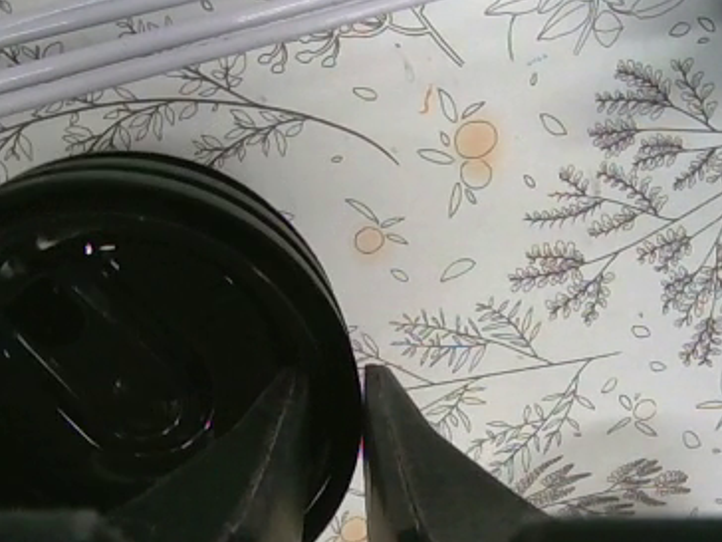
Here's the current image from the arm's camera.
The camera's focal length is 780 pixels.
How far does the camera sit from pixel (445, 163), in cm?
22.7
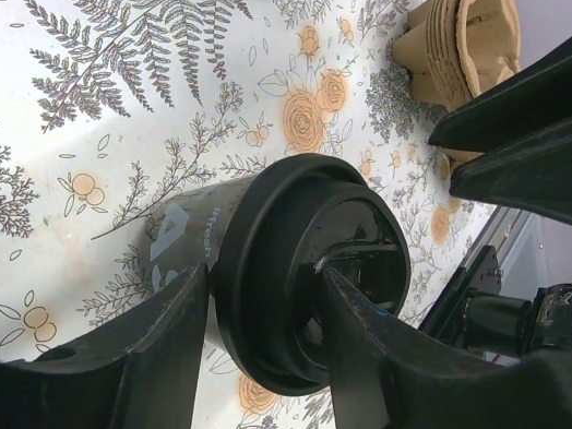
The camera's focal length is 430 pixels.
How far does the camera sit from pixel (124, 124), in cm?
20.3
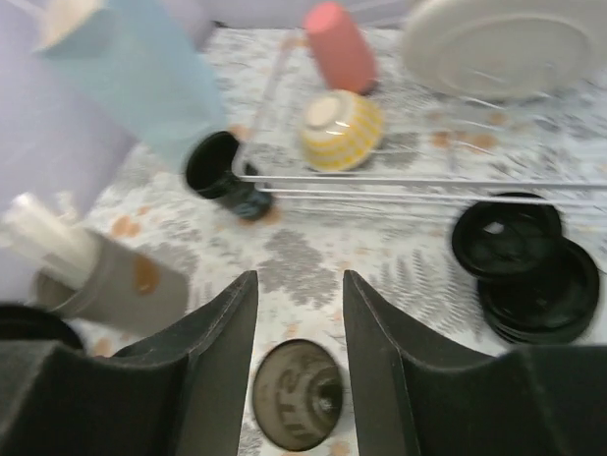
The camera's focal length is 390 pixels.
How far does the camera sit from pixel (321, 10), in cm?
48.0
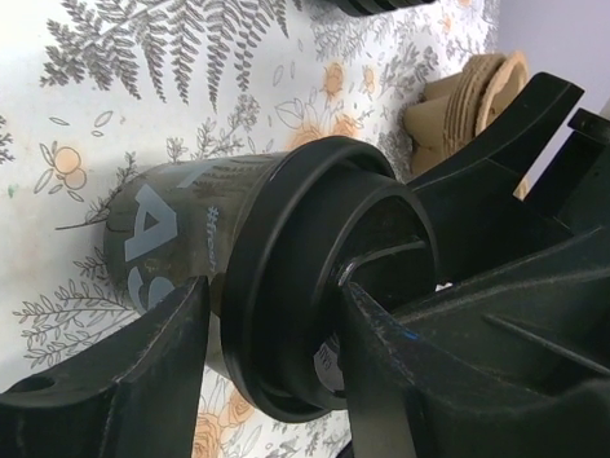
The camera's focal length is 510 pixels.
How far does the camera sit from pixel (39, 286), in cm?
17.8
